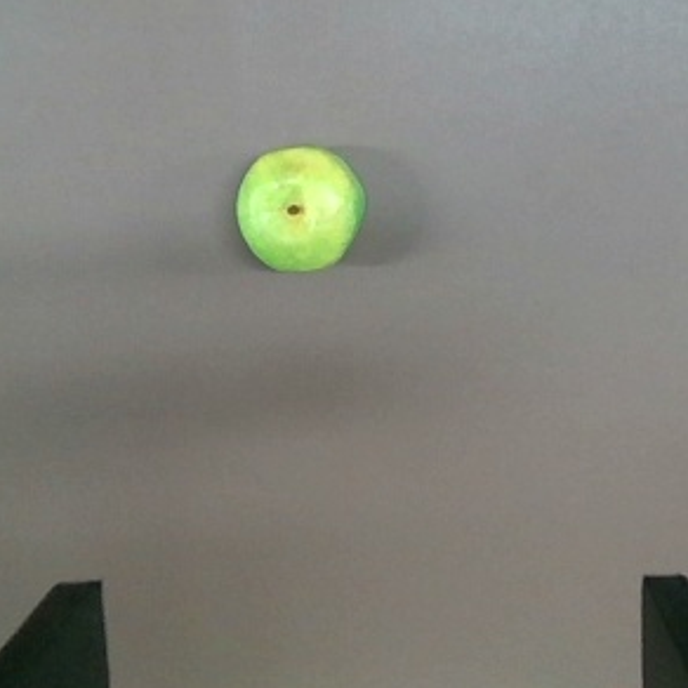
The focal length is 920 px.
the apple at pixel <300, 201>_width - 7.7 cm
